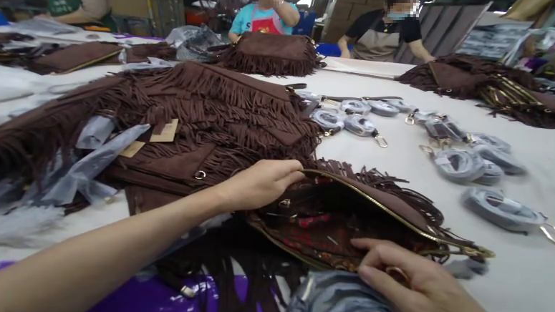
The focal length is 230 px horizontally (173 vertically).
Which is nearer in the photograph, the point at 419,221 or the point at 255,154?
the point at 419,221

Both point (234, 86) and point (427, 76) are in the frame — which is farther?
point (427, 76)

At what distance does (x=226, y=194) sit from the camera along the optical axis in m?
0.261

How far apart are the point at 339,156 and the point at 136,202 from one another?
397mm

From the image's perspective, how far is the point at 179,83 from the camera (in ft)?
1.453

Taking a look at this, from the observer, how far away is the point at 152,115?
1.313 ft

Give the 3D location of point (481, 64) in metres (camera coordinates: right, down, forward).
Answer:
(0.937, -0.554, 0.983)

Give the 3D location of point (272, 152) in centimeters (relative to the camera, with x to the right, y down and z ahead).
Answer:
(-1.1, -1.0, 44.5)

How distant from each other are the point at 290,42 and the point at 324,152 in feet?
2.418

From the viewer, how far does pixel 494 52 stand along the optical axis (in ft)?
6.891

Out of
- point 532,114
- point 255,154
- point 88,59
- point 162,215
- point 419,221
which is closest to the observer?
point 162,215

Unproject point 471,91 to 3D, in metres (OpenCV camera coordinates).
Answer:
(0.866, -0.384, 0.987)

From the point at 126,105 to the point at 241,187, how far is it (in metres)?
0.321

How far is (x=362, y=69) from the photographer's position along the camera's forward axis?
119.0 centimetres

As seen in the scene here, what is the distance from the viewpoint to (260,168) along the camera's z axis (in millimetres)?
294

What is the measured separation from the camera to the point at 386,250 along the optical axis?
277mm

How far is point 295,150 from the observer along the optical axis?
19.10 inches

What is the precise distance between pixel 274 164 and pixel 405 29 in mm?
1924

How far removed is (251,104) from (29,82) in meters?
0.638

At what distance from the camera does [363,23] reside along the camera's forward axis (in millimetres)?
1481

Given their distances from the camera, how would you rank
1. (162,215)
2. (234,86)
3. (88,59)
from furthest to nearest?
(88,59) > (234,86) > (162,215)

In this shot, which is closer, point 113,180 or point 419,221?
point 419,221

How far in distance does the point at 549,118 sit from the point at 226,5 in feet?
4.179
